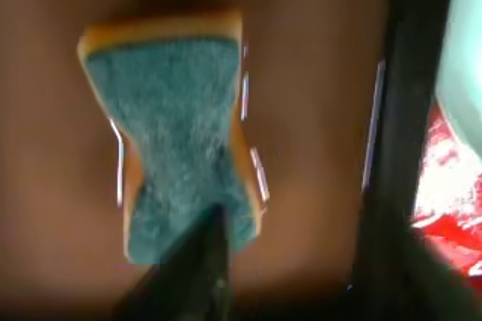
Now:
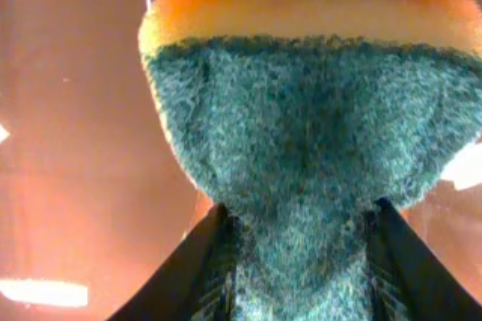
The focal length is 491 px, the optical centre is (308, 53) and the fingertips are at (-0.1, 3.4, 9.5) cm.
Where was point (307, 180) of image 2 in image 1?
[162, 102]
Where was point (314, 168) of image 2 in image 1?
[164, 96]
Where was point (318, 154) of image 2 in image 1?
[164, 89]
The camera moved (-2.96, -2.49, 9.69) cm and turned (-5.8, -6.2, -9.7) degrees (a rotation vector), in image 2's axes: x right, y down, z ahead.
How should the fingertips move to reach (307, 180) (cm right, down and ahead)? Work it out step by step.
Same point in image 1: (162, 102)
Lens distortion: small
With the camera's turn undone = (162, 102) rotated by (5.8, 6.2, 9.7) degrees = (217, 32)
Disparity in y = 32 - 180 = -148 px
Pixels from centre = 32 - 53 = -21 px
Depth = (focal length * move down - pixels from centre * move ahead) / disparity = (491 * (-2.49) - (-21) * 9.69) / (-148) = (-1222.59 - (-203.49)) / (-148) = -1019.1 / (-148) = 6.9 cm
Right of the camera = (x - centre x) * depth / focal length = (307 - 308) * 6.9 / 491 = 0.0 cm
Down from the camera = (y - centre y) * depth / focal length = (180 - 53) * 6.9 / 491 = 1.8 cm
From the fingertips = (right, down, depth) - fingertips = (0.0, 1.8, 6.9) - (-0.1, 3.4, 9.5) = (0.1, -1.6, -2.6) cm
Would the fingertips close on that exact spot? no
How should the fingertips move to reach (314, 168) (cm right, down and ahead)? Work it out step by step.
Same point in image 1: (164, 96)
Lens distortion: small
With the camera's turn undone = (164, 96) rotated by (5.8, 6.2, 9.7) degrees = (219, 26)
Disparity in y = 26 - 168 = -142 px
Pixels from centre = 26 - 53 = -27 px
Depth = (focal length * move down - pixels from centre * move ahead) / disparity = (491 * (-2.49) - (-27) * 9.69) / (-142) = (-1222.59 - (-261.63)) / (-142) = -960.96 / (-142) = 6.8 cm
Right of the camera = (x - centre x) * depth / focal length = (314 - 308) * 6.8 / 491 = 0.1 cm
Down from the camera = (y - centre y) * depth / focal length = (168 - 53) * 6.8 / 491 = 1.6 cm
From the fingertips = (right, down, depth) - fingertips = (0.1, 1.6, 6.8) - (-0.1, 3.4, 9.5) = (0.2, -1.8, -2.7) cm
Would the fingertips close on that exact spot? no
